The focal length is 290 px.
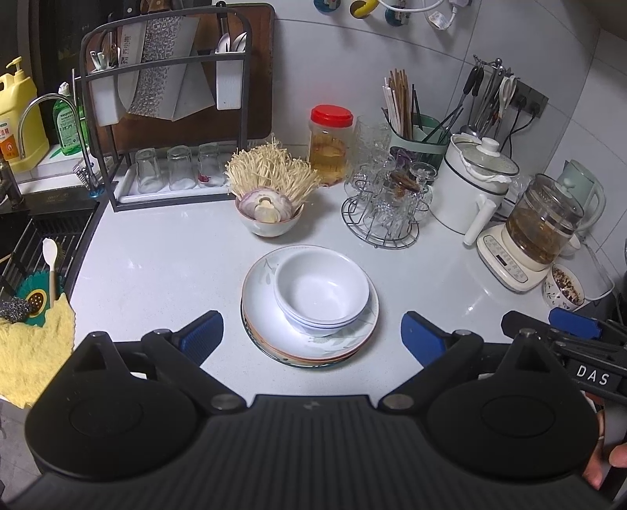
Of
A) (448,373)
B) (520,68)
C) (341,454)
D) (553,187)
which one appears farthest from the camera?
(520,68)

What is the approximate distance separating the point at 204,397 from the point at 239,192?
1.486 ft

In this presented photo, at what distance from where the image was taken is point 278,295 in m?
0.37

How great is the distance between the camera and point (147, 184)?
1.852ft

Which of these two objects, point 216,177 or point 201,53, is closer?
point 201,53

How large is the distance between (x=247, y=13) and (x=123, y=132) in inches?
13.77

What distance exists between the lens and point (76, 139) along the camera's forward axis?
0.55 meters

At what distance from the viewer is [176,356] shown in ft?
0.26

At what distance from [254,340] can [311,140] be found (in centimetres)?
43.9

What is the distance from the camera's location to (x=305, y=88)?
591mm

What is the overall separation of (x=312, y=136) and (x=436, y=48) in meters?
0.39

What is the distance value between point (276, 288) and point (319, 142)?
0.37 meters

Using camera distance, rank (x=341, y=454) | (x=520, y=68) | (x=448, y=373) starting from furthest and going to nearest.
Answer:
(x=520, y=68)
(x=448, y=373)
(x=341, y=454)

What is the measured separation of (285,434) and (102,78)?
1.777ft

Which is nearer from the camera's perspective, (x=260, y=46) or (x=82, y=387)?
(x=82, y=387)

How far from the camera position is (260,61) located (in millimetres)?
494

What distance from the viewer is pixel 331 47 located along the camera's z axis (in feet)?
1.73

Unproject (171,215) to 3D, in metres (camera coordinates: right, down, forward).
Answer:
(-0.278, -0.062, 0.530)

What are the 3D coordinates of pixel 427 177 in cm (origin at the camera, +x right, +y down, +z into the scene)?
(22.2, -13.5, 52.9)

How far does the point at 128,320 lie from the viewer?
36.3 centimetres

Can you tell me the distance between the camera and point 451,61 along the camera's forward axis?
1.887 ft

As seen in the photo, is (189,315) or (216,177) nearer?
(189,315)

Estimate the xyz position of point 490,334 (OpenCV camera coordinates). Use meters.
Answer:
(0.315, 0.156, 0.436)
